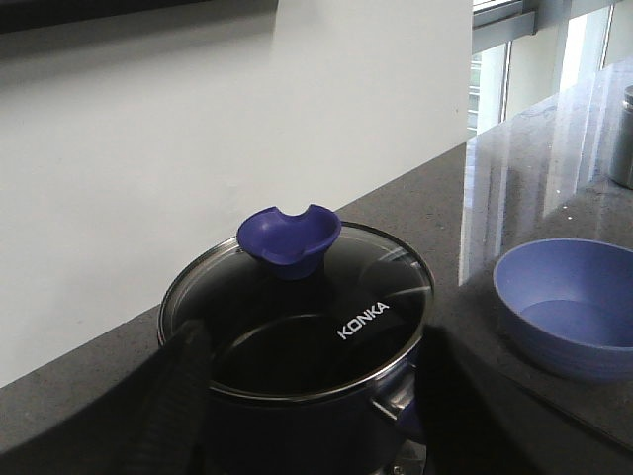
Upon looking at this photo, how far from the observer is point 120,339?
495mm

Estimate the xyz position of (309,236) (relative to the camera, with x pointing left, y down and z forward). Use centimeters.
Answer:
(0.5, 1.1, 28.8)

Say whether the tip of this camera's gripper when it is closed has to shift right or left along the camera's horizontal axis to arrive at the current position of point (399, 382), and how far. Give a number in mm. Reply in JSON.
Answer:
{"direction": "right", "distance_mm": 42}

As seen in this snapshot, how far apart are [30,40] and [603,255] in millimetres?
519

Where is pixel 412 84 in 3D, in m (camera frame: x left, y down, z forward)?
(-0.139, -0.194, 0.712)

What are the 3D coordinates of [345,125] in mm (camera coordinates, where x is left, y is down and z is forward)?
(-38, -123, 646)

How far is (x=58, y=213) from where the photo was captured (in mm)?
439

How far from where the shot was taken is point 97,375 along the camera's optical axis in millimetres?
457

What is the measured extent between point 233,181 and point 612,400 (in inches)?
16.14

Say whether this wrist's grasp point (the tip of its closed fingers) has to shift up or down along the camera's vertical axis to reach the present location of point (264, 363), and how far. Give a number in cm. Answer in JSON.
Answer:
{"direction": "down", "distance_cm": 4.0}

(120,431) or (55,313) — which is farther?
(55,313)

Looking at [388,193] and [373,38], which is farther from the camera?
[388,193]

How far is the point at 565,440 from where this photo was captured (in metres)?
0.070

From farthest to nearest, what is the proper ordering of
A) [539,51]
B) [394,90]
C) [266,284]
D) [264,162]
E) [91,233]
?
[539,51], [394,90], [264,162], [91,233], [266,284]

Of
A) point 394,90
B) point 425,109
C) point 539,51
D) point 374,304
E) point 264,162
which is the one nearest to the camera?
point 374,304

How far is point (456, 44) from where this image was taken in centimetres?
75.0

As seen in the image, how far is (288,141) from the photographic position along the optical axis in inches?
23.19

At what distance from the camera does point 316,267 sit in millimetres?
282

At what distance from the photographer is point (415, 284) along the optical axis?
284 mm

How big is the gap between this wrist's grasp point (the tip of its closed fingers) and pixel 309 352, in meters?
0.136

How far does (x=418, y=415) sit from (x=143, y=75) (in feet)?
1.393

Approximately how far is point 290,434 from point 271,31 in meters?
0.421

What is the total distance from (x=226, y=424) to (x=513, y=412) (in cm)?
20.0

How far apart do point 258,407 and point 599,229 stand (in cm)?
51.4

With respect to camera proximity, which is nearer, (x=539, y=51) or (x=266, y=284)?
(x=266, y=284)

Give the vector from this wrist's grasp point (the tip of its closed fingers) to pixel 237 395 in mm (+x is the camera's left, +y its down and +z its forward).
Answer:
(37, 52, 117)

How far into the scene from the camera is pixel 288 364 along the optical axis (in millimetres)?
244
